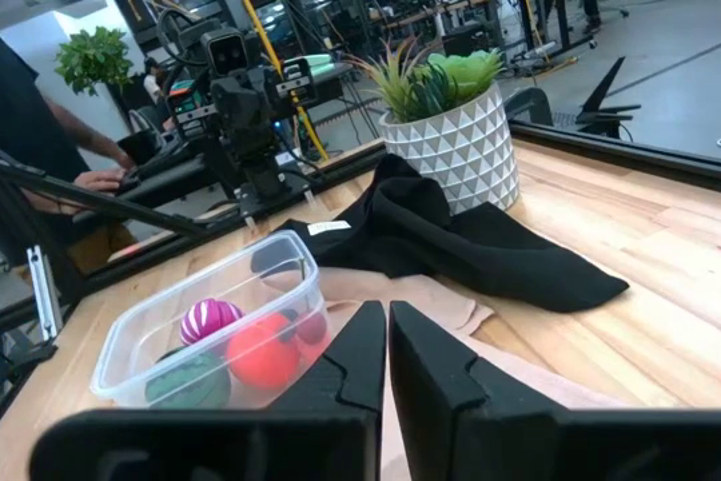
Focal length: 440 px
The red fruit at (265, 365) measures 5 cm across.
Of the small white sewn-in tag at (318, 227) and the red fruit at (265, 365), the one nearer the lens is the red fruit.
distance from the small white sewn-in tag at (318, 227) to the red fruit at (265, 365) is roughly 17 cm
